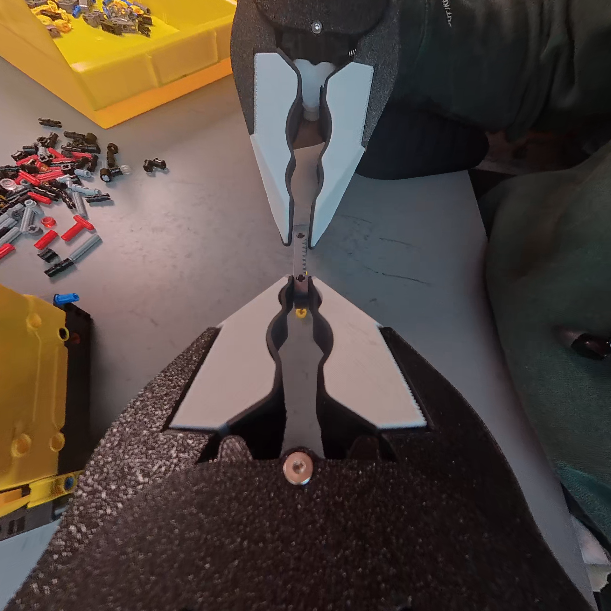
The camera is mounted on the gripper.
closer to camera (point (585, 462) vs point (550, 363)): Point (585, 462).
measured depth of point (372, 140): 25.1cm.
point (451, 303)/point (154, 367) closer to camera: Point (154, 367).
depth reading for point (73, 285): 17.2cm.
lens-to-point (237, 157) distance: 24.7cm.
